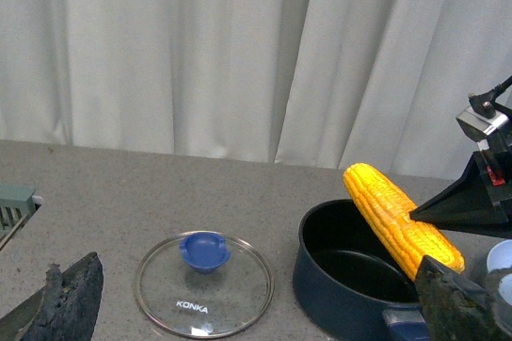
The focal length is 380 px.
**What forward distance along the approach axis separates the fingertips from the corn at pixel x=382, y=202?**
0.230 meters

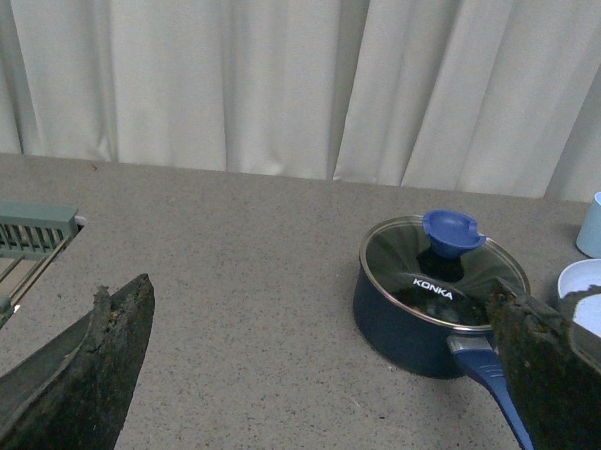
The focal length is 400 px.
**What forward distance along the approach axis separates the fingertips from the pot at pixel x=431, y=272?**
0.227 meters

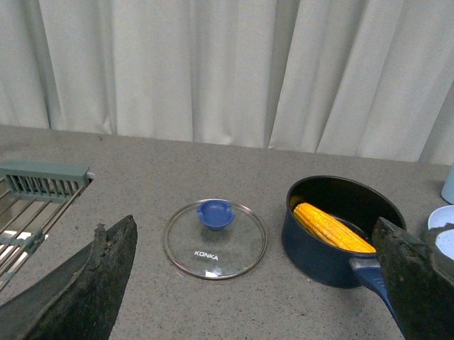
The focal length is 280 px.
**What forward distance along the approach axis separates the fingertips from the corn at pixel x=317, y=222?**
0.252 meters

